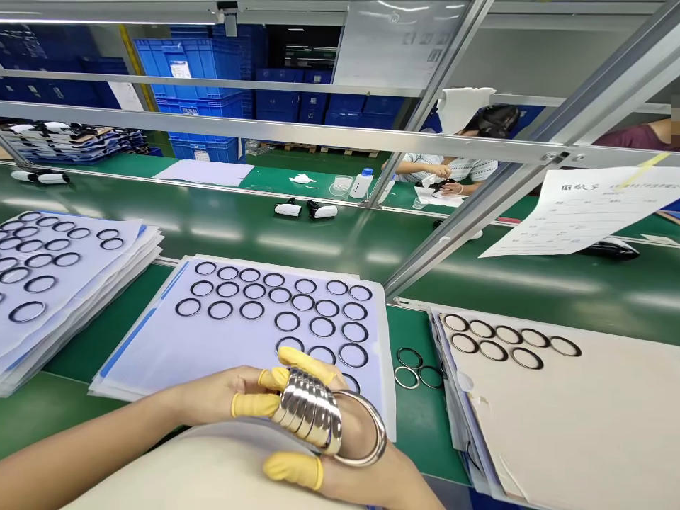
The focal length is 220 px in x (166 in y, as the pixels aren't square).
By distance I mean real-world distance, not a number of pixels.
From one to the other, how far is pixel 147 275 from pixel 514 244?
87.2 cm

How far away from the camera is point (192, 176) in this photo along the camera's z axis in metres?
1.078

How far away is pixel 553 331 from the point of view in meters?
0.753

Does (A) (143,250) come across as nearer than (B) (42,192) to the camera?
Yes

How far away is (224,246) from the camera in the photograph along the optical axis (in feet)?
3.926

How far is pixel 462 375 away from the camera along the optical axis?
1.880 ft

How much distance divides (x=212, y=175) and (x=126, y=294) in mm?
1008

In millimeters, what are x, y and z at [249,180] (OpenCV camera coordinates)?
(-501, -557, 1159)

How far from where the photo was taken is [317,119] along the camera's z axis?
12.370 ft

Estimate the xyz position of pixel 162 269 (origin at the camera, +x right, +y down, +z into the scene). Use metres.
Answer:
(-0.591, 0.068, 0.624)

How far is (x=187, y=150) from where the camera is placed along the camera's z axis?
1.305m

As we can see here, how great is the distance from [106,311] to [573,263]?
152.3cm

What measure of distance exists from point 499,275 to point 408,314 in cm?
41.5

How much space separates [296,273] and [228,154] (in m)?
1.518

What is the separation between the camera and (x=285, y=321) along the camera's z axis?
476mm

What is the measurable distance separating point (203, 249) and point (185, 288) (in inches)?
27.00

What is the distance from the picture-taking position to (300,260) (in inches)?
52.56

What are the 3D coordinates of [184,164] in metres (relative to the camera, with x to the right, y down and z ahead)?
(-1.012, -0.802, 1.241)

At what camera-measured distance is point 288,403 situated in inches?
6.85

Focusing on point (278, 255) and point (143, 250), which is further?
point (278, 255)
